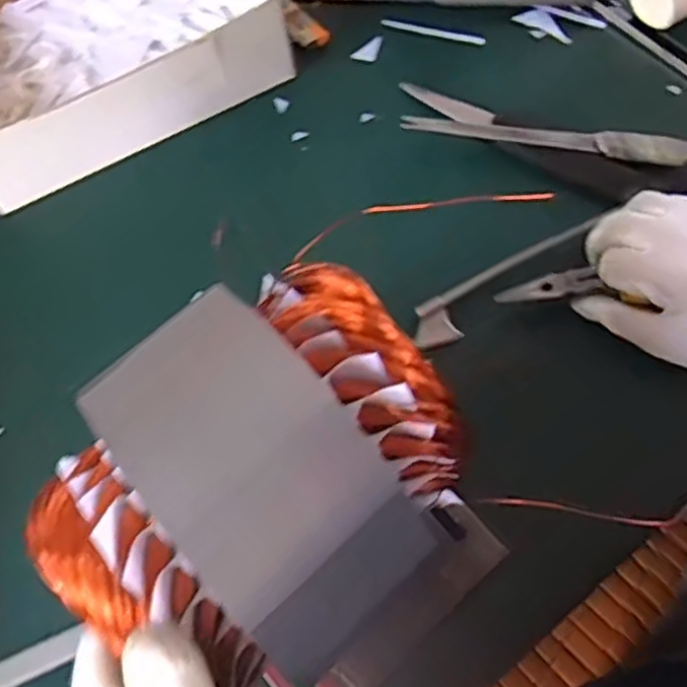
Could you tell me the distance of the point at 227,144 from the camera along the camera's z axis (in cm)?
54.8

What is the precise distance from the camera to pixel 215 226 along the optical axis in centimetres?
51.5

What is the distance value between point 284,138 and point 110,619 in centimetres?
37.5

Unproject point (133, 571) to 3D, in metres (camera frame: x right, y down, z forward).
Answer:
(-0.072, 0.077, 0.266)

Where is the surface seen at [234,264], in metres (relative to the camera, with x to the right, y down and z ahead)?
(-0.073, -0.054, 0.505)

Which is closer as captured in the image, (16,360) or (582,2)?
(16,360)

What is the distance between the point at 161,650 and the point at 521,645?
436mm

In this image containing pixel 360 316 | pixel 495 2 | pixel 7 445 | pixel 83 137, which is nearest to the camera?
pixel 360 316

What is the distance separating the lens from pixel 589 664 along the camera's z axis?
2.031 ft

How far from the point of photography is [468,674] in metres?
0.602

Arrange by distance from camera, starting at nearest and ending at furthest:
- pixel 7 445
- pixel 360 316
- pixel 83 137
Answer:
pixel 360 316 < pixel 7 445 < pixel 83 137

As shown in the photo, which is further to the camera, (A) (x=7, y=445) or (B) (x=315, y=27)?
(B) (x=315, y=27)

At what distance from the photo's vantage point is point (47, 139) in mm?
517

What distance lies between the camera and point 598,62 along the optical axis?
0.572 metres

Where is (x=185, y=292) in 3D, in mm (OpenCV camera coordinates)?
(-105, -35, 504)

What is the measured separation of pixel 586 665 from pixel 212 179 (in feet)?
1.555

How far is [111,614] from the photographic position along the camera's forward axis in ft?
0.878

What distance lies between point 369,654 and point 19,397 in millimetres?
270

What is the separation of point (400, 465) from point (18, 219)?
376mm

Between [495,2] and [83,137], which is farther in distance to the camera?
[495,2]

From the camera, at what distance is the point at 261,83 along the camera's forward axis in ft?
1.811

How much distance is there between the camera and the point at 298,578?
0.878ft

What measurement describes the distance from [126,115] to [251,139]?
90 millimetres
